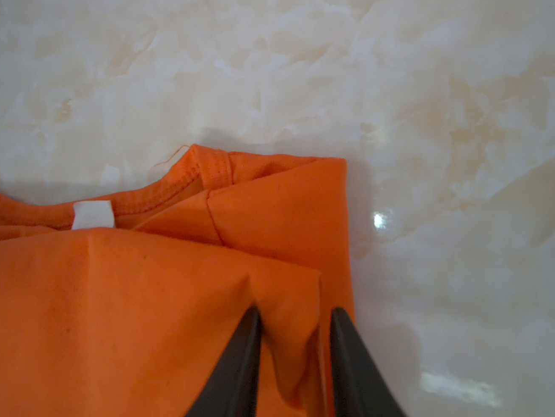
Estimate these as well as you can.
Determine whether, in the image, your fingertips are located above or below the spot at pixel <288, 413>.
The fingertips appear above the spot at pixel <288, 413> in the image.
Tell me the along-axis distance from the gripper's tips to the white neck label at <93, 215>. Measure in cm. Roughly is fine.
5 cm along the approach axis.
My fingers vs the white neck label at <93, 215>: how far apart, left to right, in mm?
102 mm left to line up with the white neck label at <93, 215>.
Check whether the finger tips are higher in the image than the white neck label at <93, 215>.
No.
